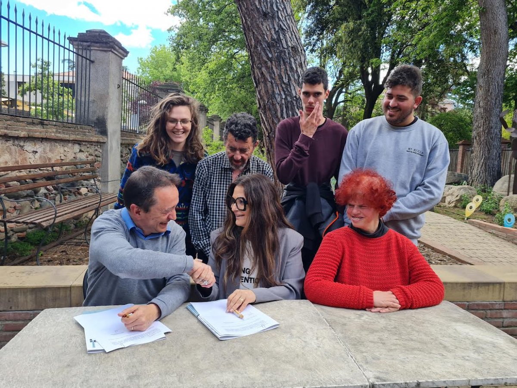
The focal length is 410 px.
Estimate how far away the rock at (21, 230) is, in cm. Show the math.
Edge pixels: (12, 229), (28, 229)
Physical span ≈ 20.3 cm
Apparent span = 28 - 12 = 16 px
Distance = focal length · physical span / apparent span = 410 · 20.3 / 16 = 520.2 cm
